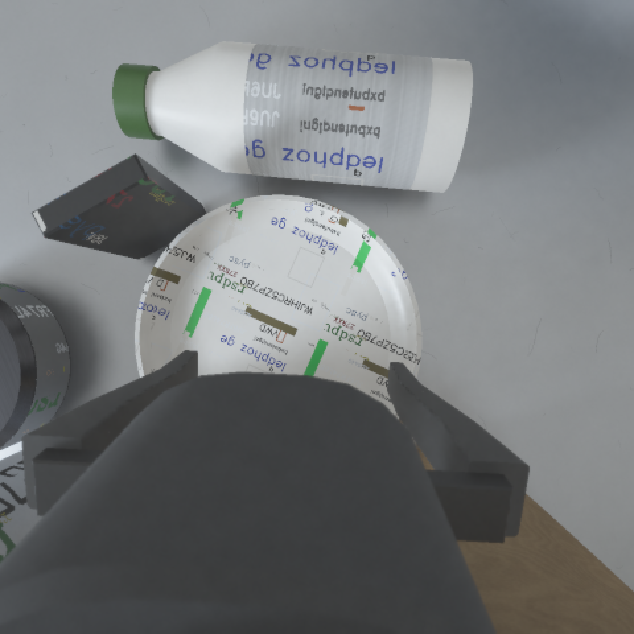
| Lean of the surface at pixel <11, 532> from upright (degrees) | 0 |
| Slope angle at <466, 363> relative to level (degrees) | 0 |
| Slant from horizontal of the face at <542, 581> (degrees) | 89 |
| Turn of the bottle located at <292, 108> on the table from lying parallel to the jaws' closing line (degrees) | 3 |
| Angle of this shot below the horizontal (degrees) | 87 |
